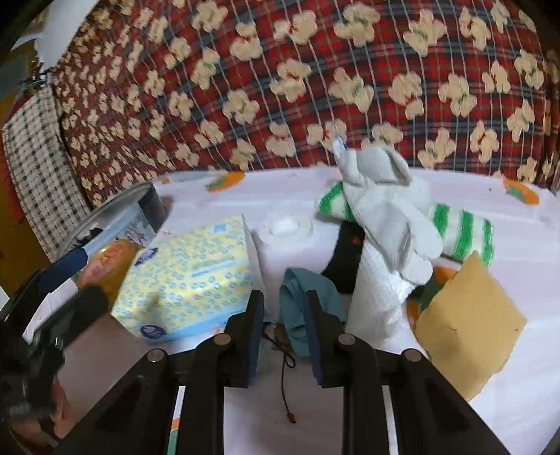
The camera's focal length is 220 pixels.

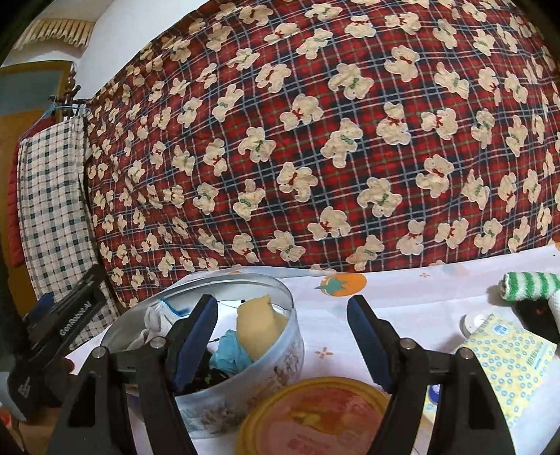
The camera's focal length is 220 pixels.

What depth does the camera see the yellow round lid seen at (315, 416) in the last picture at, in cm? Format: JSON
{"value_cm": 10.1}
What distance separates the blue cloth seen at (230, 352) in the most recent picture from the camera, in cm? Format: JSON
{"value_cm": 20.9}
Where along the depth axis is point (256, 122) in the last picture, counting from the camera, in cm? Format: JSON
{"value_cm": 38.3}
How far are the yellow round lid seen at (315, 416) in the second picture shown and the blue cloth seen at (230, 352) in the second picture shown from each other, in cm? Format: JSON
{"value_cm": 13.4}
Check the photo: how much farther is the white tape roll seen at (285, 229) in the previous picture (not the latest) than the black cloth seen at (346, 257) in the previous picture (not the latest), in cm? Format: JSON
{"value_cm": 8.2}
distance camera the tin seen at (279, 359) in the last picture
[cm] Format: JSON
{"value_cm": 16.9}
